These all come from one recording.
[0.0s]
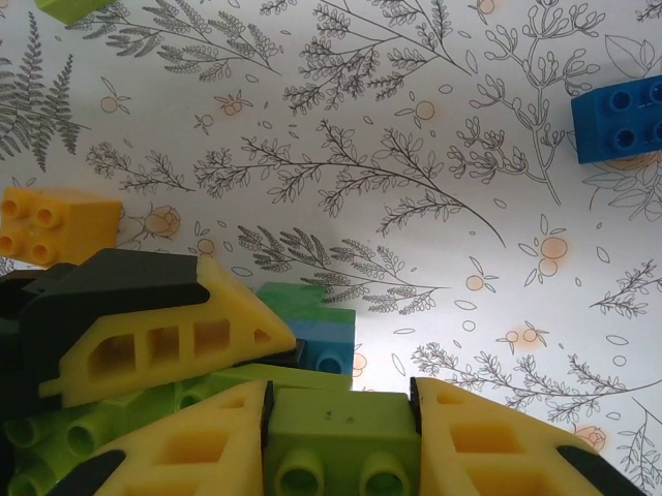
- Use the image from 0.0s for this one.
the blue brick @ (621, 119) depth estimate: 6.8 inches
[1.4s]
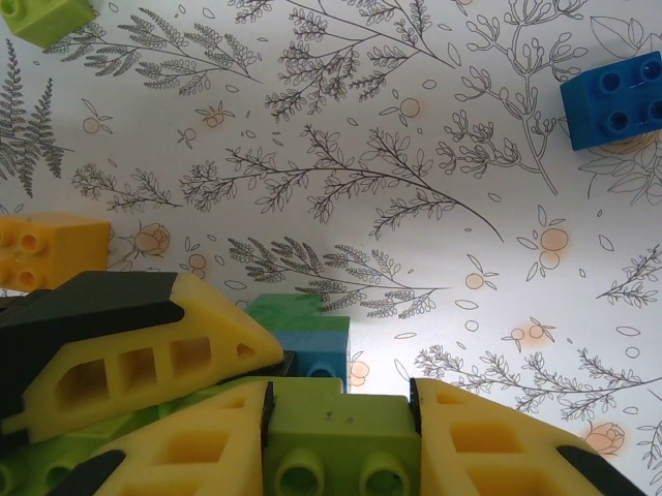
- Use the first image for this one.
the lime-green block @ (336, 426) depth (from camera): 3.1 inches
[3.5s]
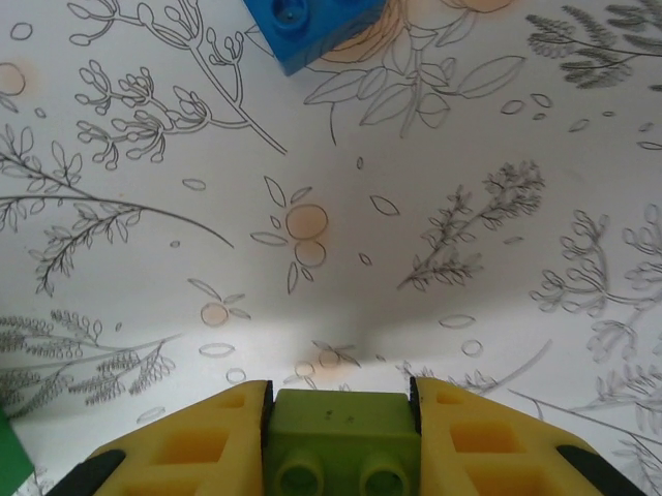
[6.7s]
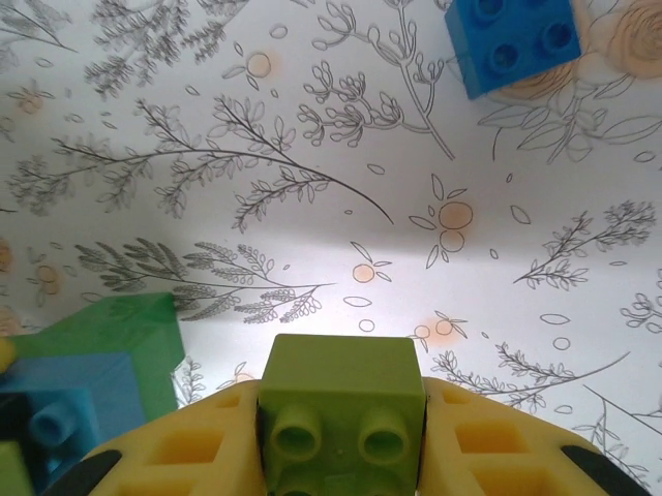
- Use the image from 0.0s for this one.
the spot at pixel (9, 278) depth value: 4.3 inches
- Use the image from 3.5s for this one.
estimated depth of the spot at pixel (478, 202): 4.9 inches
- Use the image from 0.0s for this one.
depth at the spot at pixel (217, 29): 7.8 inches
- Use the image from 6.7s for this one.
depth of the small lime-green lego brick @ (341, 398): 3.0 inches
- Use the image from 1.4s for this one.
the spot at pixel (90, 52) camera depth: 7.8 inches
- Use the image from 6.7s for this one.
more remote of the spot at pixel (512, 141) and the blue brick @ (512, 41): the spot at pixel (512, 141)
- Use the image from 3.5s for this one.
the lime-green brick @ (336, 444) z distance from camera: 3.0 inches
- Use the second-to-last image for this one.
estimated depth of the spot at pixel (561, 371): 5.4 inches
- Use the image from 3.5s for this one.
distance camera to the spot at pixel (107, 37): 4.4 inches
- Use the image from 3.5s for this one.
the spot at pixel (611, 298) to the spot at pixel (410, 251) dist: 2.8 inches
